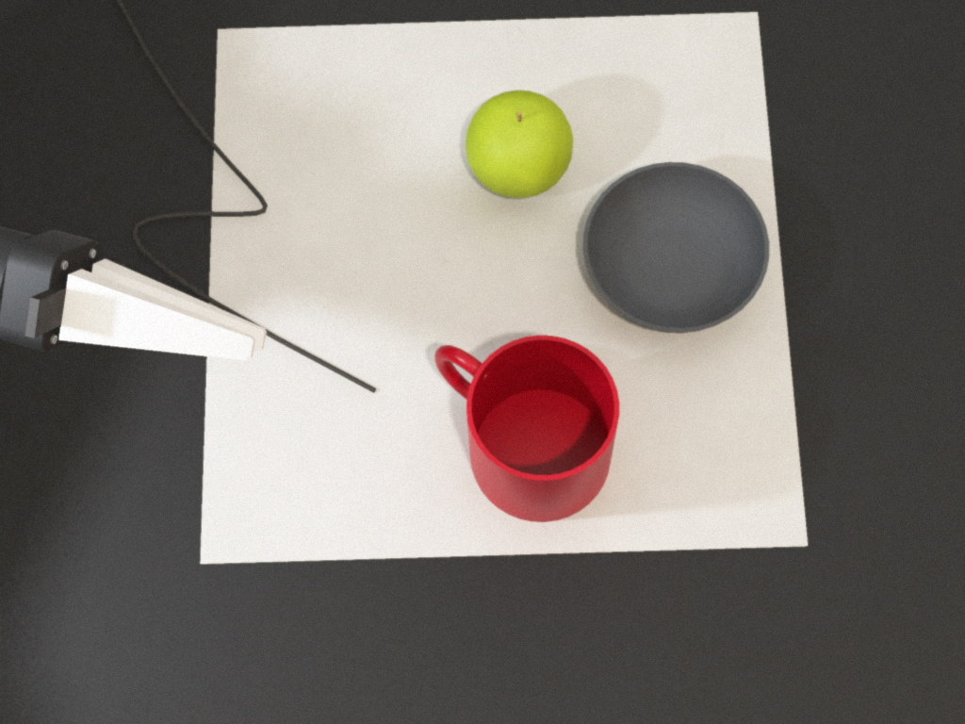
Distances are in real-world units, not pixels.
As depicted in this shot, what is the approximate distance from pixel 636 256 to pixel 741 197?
0.08m

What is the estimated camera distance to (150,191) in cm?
115.7

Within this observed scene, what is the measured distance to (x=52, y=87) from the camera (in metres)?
1.19

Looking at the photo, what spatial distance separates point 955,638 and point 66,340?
56.1 centimetres

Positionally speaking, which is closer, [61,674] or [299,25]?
[61,674]

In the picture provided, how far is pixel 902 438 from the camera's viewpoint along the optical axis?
1087 millimetres

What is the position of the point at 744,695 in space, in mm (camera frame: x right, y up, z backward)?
(159, -203, -1033)

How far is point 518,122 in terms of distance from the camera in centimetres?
109.6

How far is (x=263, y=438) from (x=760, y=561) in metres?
0.33

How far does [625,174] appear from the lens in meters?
1.12

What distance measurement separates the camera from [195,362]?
1.11 m

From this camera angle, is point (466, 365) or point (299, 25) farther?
point (299, 25)

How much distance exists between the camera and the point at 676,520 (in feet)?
3.51

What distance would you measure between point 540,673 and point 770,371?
24.7 centimetres

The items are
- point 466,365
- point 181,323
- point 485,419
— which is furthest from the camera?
point 485,419

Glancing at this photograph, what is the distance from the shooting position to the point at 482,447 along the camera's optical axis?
0.99 metres

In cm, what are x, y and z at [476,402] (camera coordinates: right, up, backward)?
(-0.4, -2.4, -103.3)
